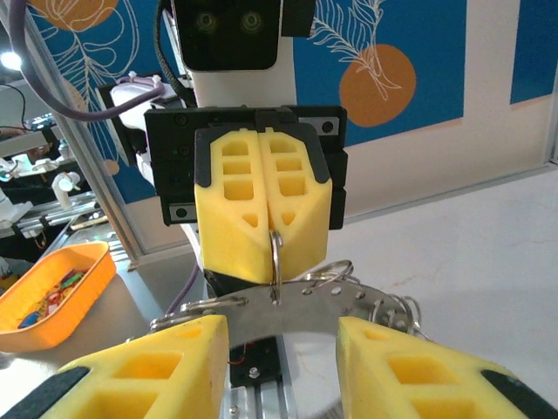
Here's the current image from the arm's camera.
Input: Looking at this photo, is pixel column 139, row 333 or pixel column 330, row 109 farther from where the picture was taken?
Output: pixel column 139, row 333
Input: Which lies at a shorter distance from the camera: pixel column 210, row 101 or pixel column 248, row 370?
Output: pixel column 210, row 101
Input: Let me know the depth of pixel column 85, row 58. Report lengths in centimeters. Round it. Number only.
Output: 61
